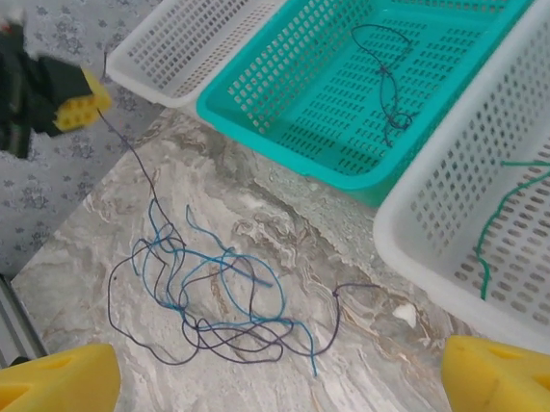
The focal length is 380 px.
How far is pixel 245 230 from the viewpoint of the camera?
17.79 inches

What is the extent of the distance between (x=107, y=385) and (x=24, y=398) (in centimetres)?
2.5

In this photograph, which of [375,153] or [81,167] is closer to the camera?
[375,153]

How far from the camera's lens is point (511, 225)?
32.6 cm

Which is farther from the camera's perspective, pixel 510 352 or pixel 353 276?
pixel 353 276

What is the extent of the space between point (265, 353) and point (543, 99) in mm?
356

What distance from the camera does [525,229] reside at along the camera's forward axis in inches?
12.59

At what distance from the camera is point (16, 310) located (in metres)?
0.55

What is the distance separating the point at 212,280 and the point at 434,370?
24.7 cm

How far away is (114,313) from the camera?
1.535ft

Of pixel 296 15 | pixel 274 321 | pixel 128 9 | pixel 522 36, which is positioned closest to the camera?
pixel 522 36

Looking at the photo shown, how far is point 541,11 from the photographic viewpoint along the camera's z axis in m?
0.31

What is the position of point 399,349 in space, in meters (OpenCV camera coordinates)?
(0.106, 0.123, 0.317)

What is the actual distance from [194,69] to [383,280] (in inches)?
20.29

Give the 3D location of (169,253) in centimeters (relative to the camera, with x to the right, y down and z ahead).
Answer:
(-13.6, 6.2, 48.2)

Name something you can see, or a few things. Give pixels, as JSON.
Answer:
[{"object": "green cable", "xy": [505, 200]}]

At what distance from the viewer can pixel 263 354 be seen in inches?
14.32

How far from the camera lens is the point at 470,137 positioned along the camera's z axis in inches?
11.80
